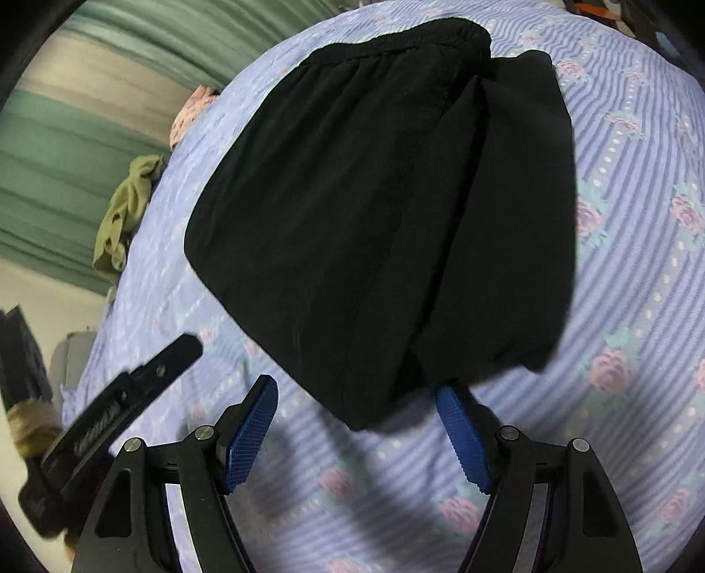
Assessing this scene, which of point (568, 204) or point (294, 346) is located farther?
point (294, 346)

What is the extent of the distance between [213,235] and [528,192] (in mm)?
223

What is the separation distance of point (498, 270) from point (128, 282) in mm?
709

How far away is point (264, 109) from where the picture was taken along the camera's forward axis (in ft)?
0.707

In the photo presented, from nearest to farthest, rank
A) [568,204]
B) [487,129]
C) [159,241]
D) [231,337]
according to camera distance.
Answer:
[568,204] < [487,129] < [231,337] < [159,241]

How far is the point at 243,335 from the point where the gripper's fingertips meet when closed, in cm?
8.5

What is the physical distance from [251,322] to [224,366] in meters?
0.042

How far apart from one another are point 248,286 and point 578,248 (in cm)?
17.7

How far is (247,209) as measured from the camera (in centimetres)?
18.1

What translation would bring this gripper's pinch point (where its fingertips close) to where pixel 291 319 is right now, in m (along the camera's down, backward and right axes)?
(-0.028, -0.010, -0.036)

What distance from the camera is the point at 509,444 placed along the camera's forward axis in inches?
2.46

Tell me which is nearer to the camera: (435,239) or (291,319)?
(435,239)

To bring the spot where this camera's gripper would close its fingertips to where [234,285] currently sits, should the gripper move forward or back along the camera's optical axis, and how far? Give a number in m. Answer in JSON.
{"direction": "forward", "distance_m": 0.042}

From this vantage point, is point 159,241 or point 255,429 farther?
point 159,241

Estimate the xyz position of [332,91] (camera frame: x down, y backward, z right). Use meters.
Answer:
(-0.169, -0.169, -0.020)

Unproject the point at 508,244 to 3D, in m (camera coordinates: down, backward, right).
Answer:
(-0.022, -0.091, 0.058)

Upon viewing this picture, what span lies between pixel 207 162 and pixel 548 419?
18.11 inches

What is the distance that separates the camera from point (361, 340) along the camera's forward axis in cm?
11.2

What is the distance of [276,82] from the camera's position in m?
0.309

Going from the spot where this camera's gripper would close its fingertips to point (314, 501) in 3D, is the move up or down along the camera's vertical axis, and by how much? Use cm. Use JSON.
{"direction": "down", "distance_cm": 6.9}

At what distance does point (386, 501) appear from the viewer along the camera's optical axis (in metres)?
0.098

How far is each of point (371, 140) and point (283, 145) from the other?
0.269 feet

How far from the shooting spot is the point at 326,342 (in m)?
0.122

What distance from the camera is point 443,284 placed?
0.337 feet

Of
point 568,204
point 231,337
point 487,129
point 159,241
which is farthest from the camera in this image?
point 159,241

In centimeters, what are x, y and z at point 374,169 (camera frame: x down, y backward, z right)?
(-6.9, -12.8, 0.9)

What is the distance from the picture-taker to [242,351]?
0.533 feet
